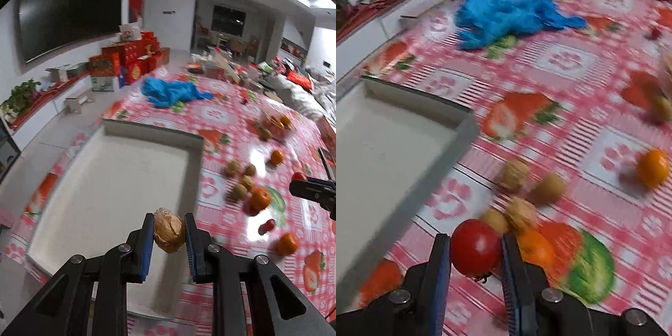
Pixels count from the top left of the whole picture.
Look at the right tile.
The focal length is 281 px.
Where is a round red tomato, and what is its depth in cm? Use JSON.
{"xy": [476, 247], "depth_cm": 10.5}
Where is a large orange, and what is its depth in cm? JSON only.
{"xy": [535, 249], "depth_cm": 18.9}
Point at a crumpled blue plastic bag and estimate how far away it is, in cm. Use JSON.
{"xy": [513, 16], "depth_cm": 37.7}
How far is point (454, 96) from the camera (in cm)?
34.8
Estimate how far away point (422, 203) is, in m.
0.255
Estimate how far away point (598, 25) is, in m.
0.381
